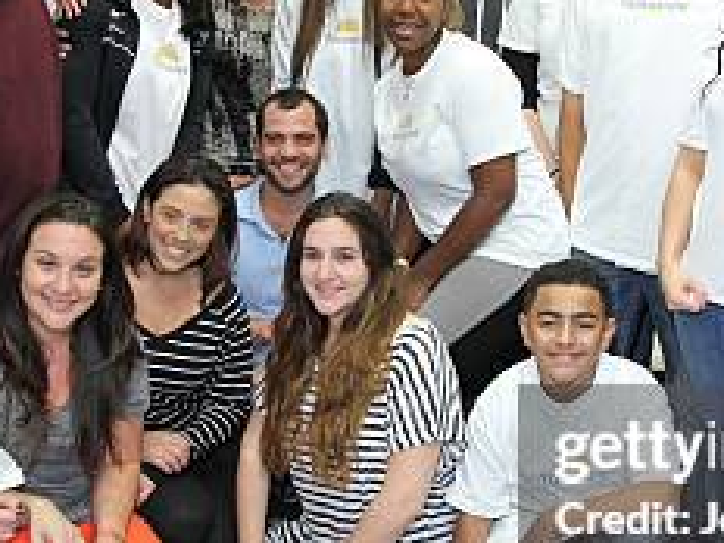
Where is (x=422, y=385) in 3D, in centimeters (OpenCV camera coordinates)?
(12, 22, 223)

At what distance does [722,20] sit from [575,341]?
690mm

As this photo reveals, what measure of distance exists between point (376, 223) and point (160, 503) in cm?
82

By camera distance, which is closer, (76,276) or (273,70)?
(76,276)

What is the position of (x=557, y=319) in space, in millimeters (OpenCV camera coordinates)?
(364, 90, 2154)

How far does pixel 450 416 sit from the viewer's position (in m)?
2.27

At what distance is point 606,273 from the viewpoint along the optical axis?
2.49 m

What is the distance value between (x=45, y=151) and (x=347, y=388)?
2.73 feet

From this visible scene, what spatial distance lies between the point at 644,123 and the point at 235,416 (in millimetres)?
1117

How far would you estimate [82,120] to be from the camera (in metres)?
2.57

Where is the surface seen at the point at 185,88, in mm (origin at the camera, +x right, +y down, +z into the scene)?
(-419, -433, 2719)

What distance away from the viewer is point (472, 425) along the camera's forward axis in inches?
89.5

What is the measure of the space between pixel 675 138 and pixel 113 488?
134cm

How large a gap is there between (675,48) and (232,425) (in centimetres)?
127

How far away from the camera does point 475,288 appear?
8.87 feet

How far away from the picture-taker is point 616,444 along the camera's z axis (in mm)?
2269

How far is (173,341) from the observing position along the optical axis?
2503 millimetres

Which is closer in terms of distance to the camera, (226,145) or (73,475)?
(73,475)

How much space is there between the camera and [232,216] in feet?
8.20

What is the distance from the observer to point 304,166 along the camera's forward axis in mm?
2646
